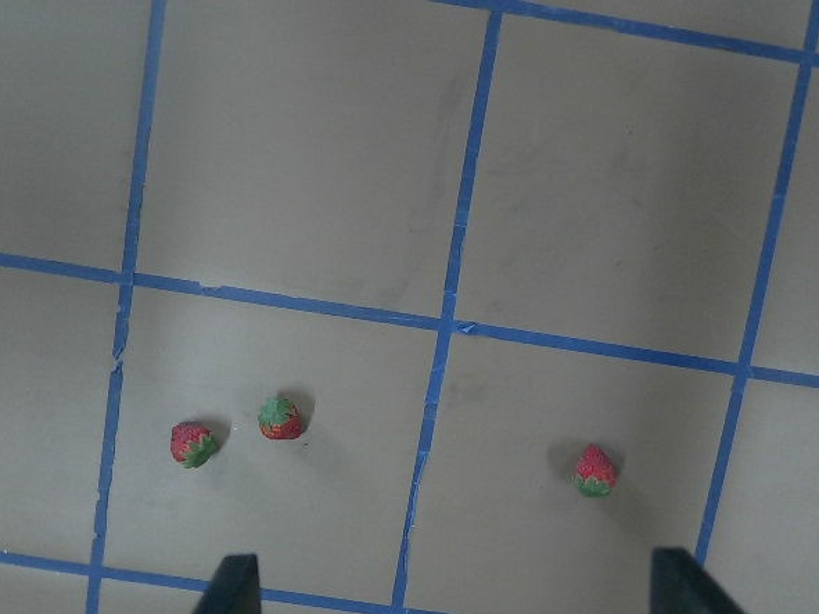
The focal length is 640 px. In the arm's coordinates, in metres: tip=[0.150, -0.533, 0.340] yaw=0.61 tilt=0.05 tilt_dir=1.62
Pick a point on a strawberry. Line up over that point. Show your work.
Strawberry: pixel (596, 471)
Going straight down, the gripper lands at: (411, 383)
Error right in the picture ≈ 0.138 m
Error up in the picture ≈ -0.068 m
Picture right, in the arm's axes = (cos(yaw), sin(yaw)) = (cos(0.61), sin(0.61)) = (0.820, 0.573)
Picture up, in the arm's axes = (-sin(yaw), cos(yaw)) = (-0.573, 0.820)
Move = error right × picture right + error up × picture up = 0.138 × (0.820, 0.573) + (-0.068) × (-0.573, 0.820) = (0.152, 0.023) m
Target = tip + move = (0.150, -0.533) + (0.152, 0.023) = (0.302, -0.510) m
Distance to move = √(0.152² + 0.023²) = 0.154 m
Lined up before moving (within 0.02 m)? 0.154 ≥ 0.02, so no
